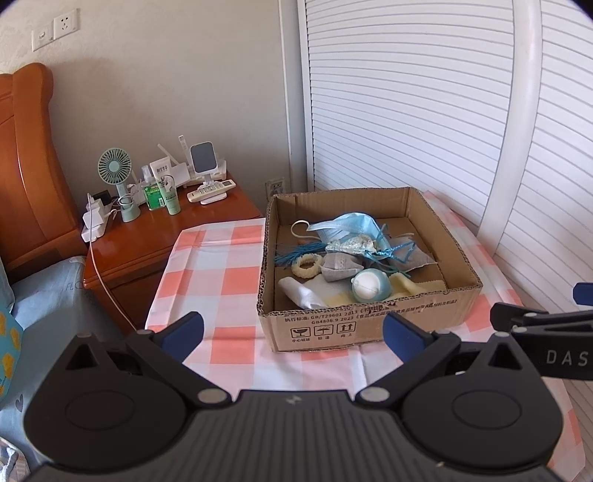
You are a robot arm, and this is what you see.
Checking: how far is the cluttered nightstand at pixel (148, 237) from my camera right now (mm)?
621 mm
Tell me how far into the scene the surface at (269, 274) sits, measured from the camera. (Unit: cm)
34.3 cm
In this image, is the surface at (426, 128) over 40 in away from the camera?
No
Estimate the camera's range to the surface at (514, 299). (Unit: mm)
321 mm
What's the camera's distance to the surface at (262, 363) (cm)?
30.4 cm
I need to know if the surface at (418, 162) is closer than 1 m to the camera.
Yes
